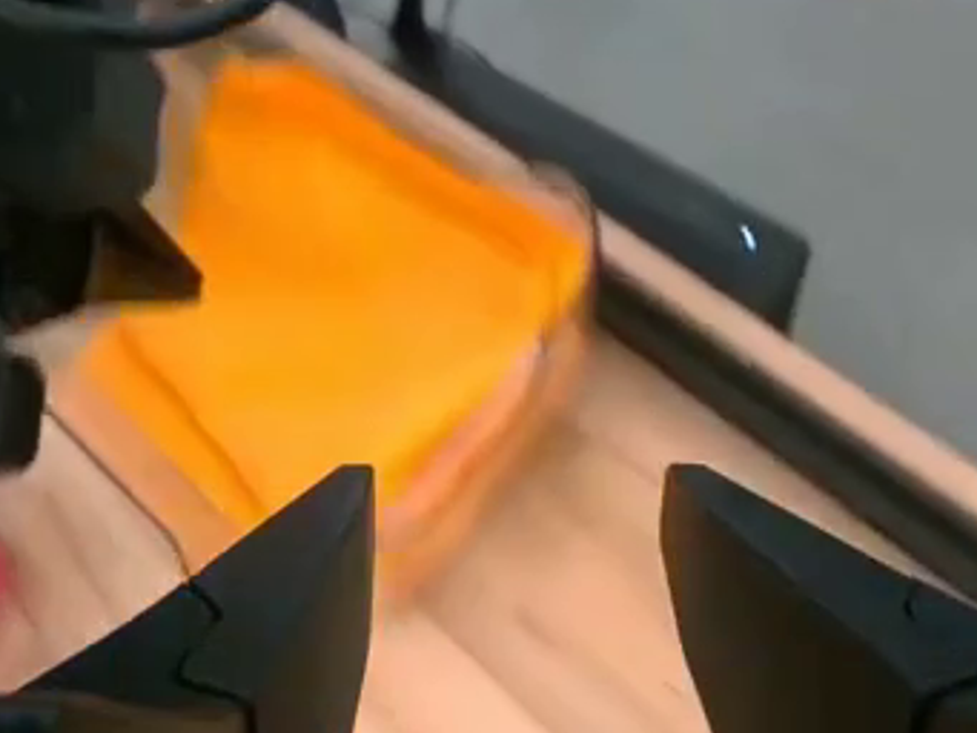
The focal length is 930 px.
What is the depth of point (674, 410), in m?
0.372
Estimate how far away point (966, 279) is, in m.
1.307
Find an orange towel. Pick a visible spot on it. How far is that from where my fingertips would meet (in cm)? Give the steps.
Where the fingertips would meet: at (542, 497), depth ~ 10.9 cm
Orange towel: at (391, 279), depth ~ 39.6 cm
Ahead = object depth - fingertip depth = 39.6 - 10.9 = 28.7 cm
Right of the fingertips ~ -3.7 cm
Down from the fingertips ~ -4.4 cm
Straight-line distance = sqrt(ahead**2 + right**2 + down**2) = sqrt(28.7**2 + (-3.7)**2 + (-4.4)**2) = 29.3 cm
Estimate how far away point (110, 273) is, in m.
0.321
